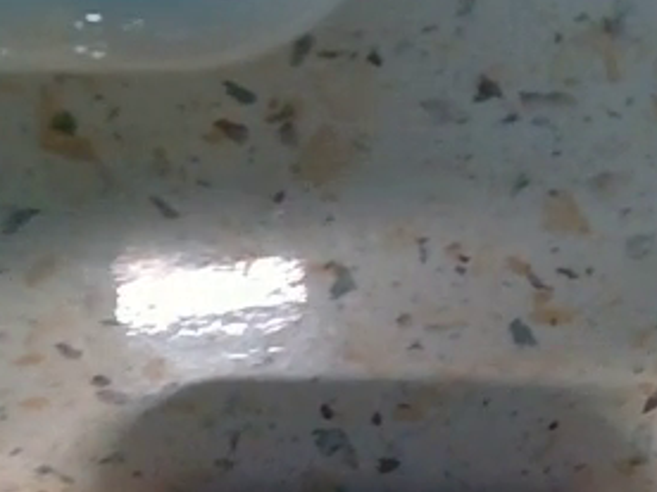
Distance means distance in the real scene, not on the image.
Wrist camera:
- pixel <334, 357> / pixel <220, 293> distance: 12 millimeters
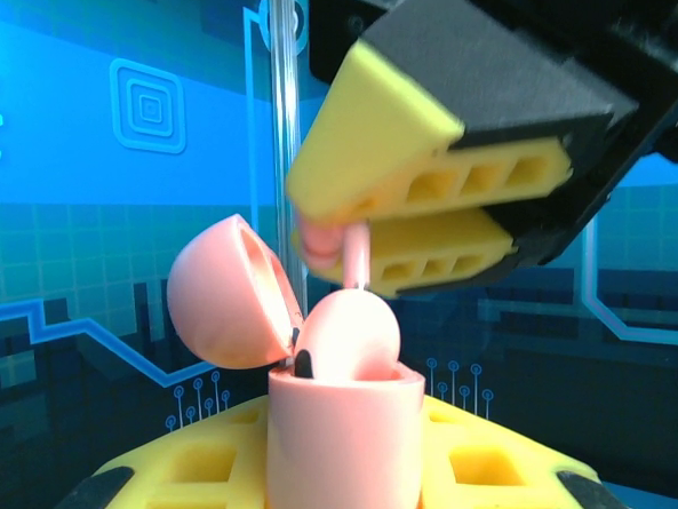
- pixel <10, 270> / pixel <175, 418> distance: 309 millimeters
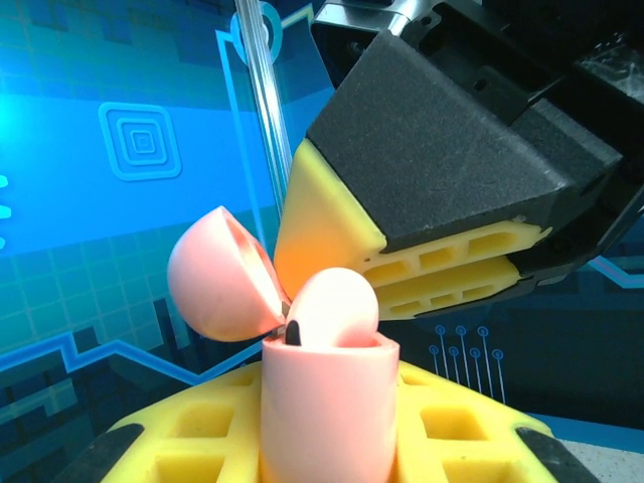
- pixel <476, 127> / pixel <44, 82> distance: 602 millimeters
